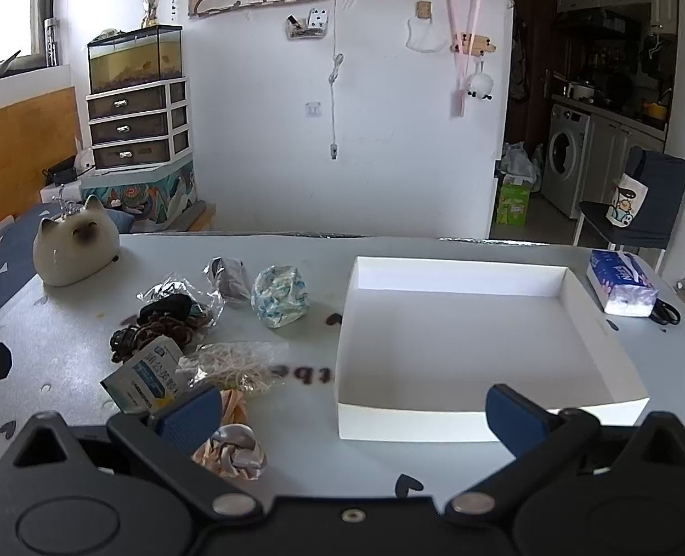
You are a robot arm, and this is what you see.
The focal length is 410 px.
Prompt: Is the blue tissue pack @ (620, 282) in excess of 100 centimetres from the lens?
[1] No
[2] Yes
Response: [1] No

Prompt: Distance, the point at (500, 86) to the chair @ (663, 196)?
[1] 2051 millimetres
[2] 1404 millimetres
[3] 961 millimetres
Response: [3] 961 millimetres

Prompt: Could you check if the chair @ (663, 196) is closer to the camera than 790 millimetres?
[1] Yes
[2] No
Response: [2] No

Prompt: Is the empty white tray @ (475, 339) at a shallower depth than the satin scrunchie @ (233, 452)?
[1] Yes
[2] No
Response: [2] No

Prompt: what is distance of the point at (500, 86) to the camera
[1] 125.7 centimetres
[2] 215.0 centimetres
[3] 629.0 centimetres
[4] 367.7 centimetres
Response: [1] 125.7 centimetres

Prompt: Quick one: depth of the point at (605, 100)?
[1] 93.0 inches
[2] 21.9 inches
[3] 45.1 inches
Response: [1] 93.0 inches

